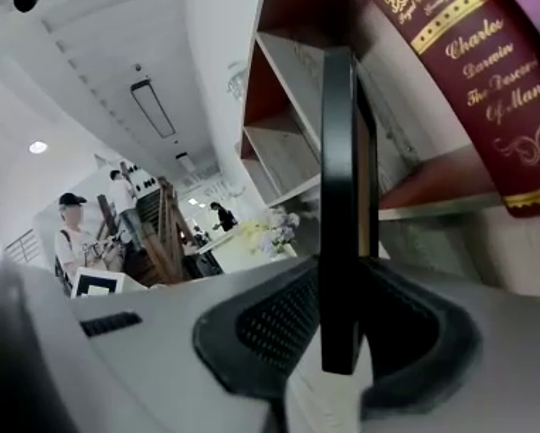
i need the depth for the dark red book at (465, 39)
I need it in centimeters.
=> Approx. 3.4 centimeters.
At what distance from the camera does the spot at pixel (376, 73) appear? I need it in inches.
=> Approx. 8.9 inches.
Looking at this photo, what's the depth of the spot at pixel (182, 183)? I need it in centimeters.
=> Approx. 525.0 centimeters.
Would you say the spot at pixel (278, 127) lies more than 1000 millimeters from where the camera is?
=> Nope.
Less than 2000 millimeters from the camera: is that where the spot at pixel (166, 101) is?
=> Nope.
